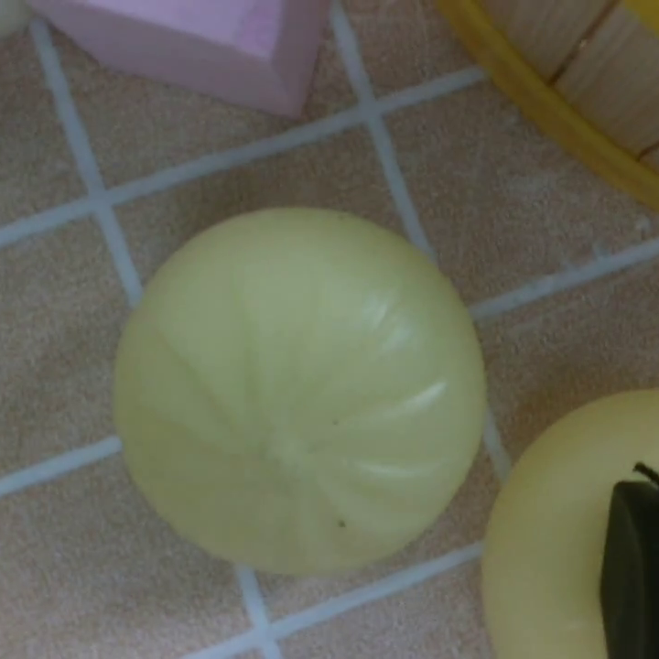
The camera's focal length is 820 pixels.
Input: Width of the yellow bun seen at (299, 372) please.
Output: Something like 2.0 inches.
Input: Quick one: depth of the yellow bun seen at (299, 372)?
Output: Roughly 4.1 inches.
